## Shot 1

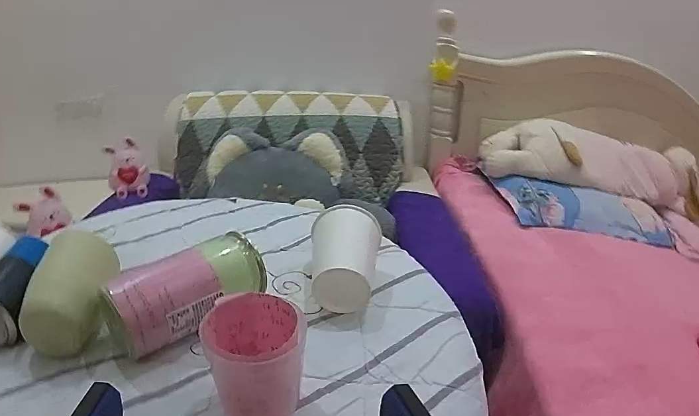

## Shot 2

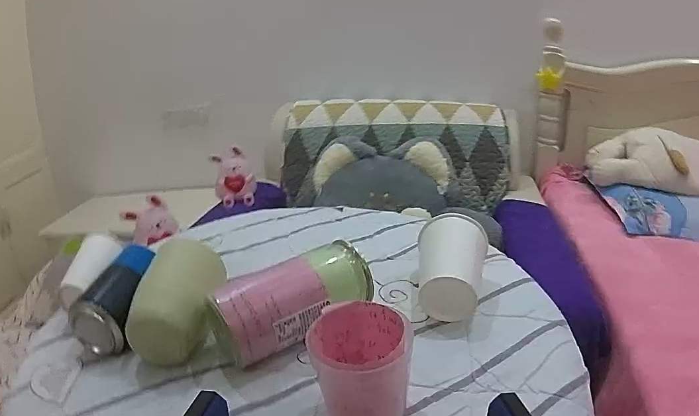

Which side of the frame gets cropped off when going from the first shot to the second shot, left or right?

right

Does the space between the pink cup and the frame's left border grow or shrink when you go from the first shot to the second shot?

grow

